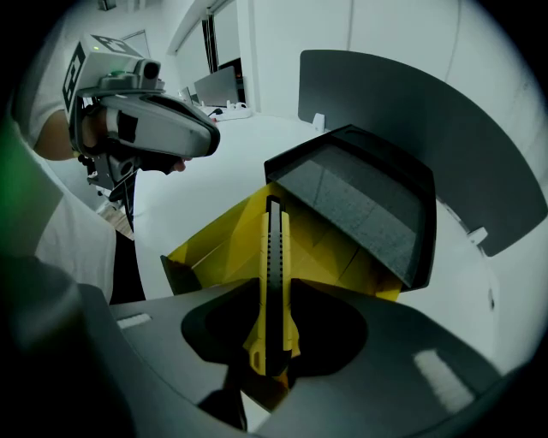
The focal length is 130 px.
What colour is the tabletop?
White
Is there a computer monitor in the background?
Yes, near the window
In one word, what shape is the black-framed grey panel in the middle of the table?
Hexagonal
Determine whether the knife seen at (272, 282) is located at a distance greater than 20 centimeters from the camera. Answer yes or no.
no
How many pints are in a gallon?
Eight pints
